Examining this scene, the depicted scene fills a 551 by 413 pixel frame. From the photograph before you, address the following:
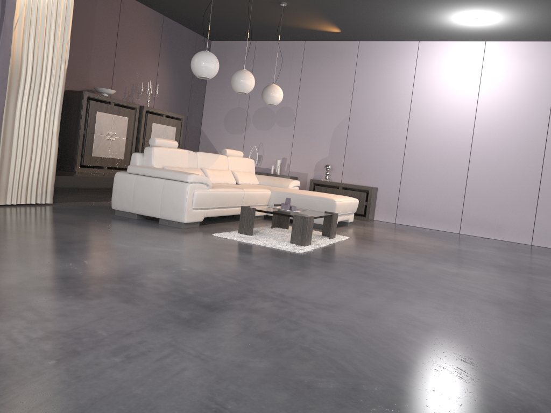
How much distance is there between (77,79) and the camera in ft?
21.7

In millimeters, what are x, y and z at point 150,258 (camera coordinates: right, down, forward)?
(-821, 499, 3126)

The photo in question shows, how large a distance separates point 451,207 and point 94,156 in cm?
538

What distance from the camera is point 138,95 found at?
7.74 metres

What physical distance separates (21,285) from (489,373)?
2084 mm

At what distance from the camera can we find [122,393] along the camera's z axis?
137 cm

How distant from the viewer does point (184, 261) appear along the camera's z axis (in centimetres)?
317

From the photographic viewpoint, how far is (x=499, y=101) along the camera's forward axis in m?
7.24

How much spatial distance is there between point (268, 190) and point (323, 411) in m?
4.71

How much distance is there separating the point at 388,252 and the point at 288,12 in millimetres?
4146

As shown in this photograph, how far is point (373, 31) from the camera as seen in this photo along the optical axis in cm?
755

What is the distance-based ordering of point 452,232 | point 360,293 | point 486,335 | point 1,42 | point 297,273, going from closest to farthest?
point 486,335 → point 360,293 → point 297,273 → point 1,42 → point 452,232

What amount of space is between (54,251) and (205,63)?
274cm

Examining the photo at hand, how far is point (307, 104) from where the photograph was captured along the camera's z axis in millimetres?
8537

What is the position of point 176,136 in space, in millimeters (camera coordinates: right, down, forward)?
(-1691, -786, 8117)

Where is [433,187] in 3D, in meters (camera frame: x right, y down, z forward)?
(2.53, 0.07, 7.61)

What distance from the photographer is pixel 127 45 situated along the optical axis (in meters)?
7.39

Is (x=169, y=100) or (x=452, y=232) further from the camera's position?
(x=169, y=100)

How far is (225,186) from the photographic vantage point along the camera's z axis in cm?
532

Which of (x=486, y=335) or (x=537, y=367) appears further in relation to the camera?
(x=486, y=335)

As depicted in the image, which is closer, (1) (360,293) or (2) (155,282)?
(2) (155,282)

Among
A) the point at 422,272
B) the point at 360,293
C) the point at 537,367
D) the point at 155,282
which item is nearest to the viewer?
the point at 537,367

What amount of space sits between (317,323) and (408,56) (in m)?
6.53
